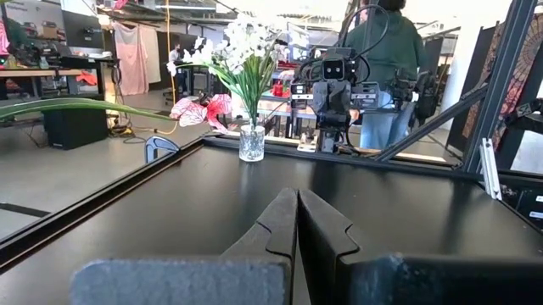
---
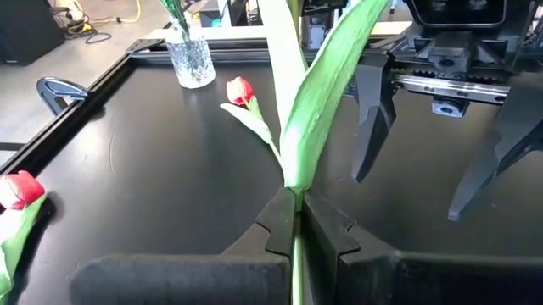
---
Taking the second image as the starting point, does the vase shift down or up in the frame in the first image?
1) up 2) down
2) down
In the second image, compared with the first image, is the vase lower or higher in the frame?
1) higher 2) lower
1) higher
